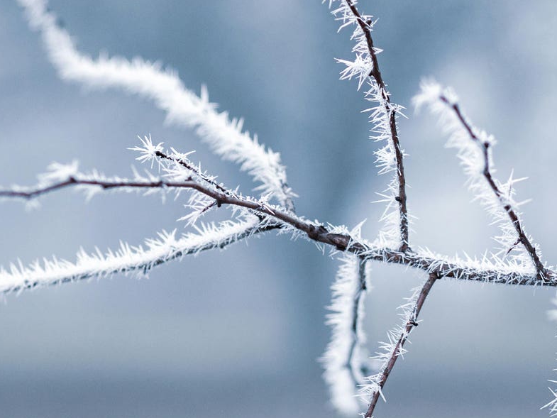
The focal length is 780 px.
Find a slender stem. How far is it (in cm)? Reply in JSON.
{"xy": [499, 190], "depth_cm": 17.7}
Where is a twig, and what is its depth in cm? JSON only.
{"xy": [485, 149], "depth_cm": 16.7}
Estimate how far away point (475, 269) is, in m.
0.196
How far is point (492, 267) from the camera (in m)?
0.196
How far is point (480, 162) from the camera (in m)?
0.169
